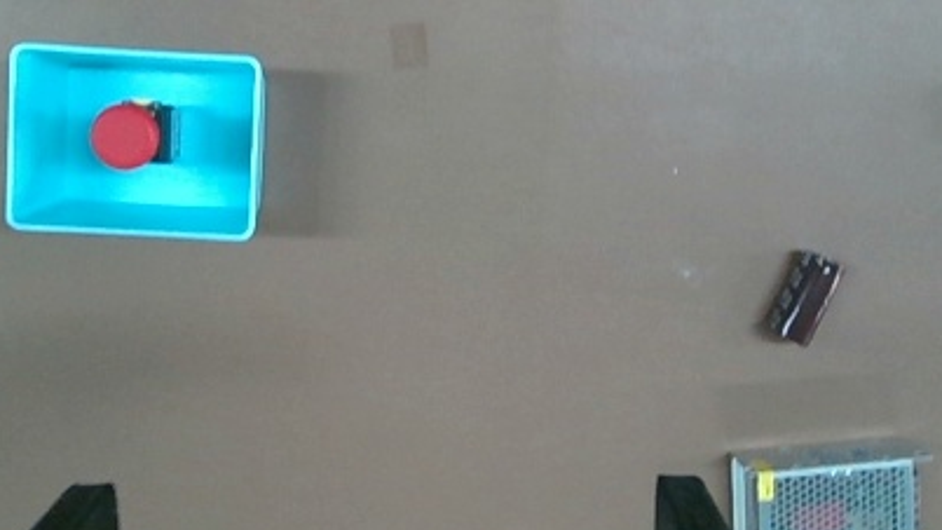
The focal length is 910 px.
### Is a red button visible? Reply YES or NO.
YES

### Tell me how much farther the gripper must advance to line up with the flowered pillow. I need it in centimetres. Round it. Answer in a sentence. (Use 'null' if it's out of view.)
null

